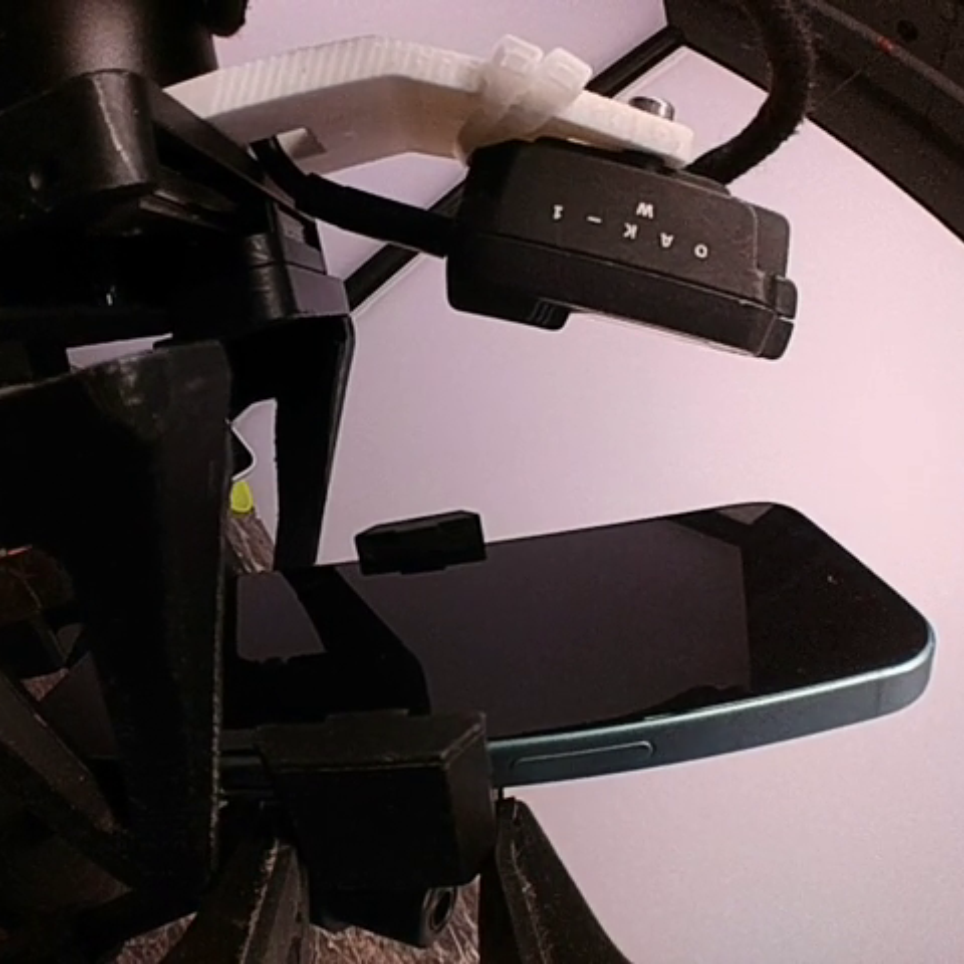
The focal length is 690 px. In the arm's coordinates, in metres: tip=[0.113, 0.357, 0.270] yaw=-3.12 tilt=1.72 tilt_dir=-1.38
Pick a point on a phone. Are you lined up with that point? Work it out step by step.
Phone: pixel (715, 631)
Going straight down, the gripper lands at: (393, 832)
Gap right in the image ≈ 0.007 m
Gap up in the image ≈ 0.002 m
Image right, in the arm's axes = (cos(yaw), sin(yaw)) = (cos(-3.12), sin(-3.12)) = (-1.000, -0.022)
Image up, in the arm's axes = (-sin(yaw), cos(yaw)) = (0.022, -1.000)
Move = gap right · image right + gap up · image up = 0.007 · (-1.000, -0.022) + 0.002 · (0.022, -1.000) = (-0.007, -0.002) m
Target = tip + move = (0.113, 0.357) + (-0.007, -0.002) = (0.106, 0.355) m
Distance to move = √((-0.007)² + (-0.002)²) = 0.007 m
Lined up (within 0.02 m)? 0.007 < 0.02, so yes
